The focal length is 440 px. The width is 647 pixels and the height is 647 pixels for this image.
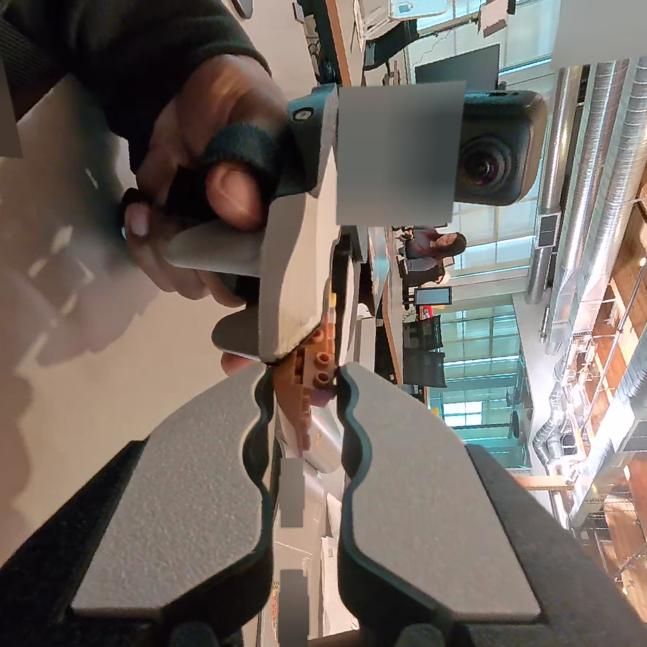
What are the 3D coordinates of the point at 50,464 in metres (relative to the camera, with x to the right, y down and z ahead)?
(-0.114, 0.059, 0.171)

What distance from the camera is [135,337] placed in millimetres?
240

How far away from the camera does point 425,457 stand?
0.290ft

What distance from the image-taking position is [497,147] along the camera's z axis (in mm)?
209

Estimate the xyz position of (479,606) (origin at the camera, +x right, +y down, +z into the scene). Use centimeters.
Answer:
(2.3, 4.1, 5.9)

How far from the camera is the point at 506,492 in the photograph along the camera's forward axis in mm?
80

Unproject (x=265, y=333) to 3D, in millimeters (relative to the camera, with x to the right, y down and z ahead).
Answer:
(-18, 4, 132)

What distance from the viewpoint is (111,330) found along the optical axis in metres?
0.22

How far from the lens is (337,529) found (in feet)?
1.79

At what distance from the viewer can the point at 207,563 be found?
63 mm

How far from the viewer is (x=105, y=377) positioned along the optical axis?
0.21 m

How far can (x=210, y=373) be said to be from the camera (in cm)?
30.9
